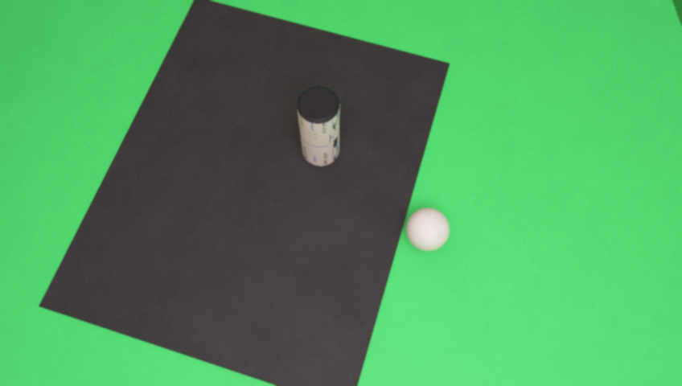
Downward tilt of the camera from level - 68 degrees
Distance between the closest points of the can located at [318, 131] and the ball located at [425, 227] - 138 millimeters
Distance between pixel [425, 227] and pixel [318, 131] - 183 millimeters
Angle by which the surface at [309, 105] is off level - 0 degrees
